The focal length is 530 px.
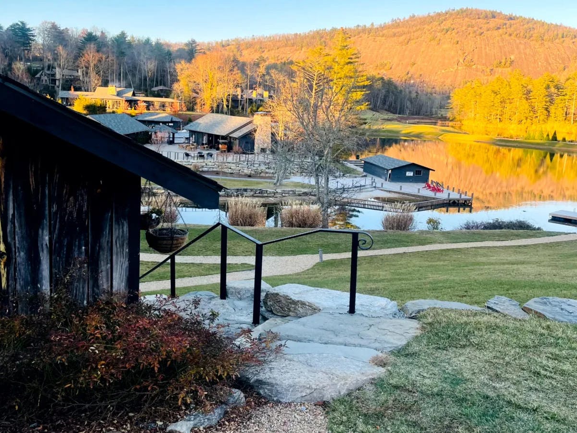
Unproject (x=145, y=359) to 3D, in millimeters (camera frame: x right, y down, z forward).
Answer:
(-874, 871, 3211)

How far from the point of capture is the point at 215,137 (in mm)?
55621

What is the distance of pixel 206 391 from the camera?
11.4 feet

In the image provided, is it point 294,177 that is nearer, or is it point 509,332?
point 509,332

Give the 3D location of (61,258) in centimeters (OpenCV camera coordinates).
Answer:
(-176, 33, 408)

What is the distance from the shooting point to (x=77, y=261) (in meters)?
4.10

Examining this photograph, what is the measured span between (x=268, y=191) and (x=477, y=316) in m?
29.5

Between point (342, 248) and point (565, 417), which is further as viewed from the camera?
point (342, 248)

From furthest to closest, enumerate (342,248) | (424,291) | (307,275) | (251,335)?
(342,248) → (307,275) → (424,291) → (251,335)

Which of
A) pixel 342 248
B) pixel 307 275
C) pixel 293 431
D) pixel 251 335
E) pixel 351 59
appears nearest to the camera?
pixel 293 431

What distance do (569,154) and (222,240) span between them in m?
76.6

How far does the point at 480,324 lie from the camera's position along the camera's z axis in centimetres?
541

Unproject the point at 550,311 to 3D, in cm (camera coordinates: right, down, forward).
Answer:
(312, 113, 628)

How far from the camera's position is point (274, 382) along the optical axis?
149 inches

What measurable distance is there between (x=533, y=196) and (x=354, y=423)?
41077 mm

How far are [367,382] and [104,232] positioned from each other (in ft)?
7.80

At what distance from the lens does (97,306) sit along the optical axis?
411cm

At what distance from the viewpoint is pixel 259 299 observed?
17.7ft

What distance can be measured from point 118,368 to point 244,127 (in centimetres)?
5087

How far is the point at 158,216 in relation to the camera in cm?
565

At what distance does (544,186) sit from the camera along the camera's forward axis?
146 ft

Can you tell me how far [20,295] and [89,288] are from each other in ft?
1.68

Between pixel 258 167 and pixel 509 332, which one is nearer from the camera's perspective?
pixel 509 332
